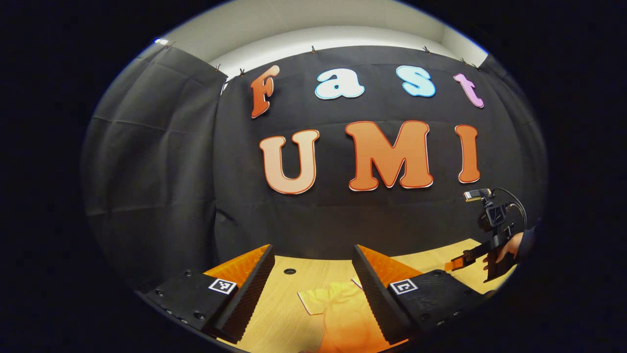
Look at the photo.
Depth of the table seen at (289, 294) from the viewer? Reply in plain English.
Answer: The distance between the lens and the table seen at (289, 294) is 39.3 centimeters.
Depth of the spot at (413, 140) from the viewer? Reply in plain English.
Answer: The distance between the lens and the spot at (413, 140) is 55.3 centimeters.
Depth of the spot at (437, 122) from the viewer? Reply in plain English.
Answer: The distance between the lens and the spot at (437, 122) is 50.9 centimeters.
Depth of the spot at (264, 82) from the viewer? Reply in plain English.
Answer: The distance between the lens and the spot at (264, 82) is 73.2 centimeters.
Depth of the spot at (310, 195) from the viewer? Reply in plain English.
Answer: The distance between the lens and the spot at (310, 195) is 67.3 centimeters.
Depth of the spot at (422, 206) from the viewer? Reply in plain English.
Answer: The distance between the lens and the spot at (422, 206) is 55.5 centimeters.
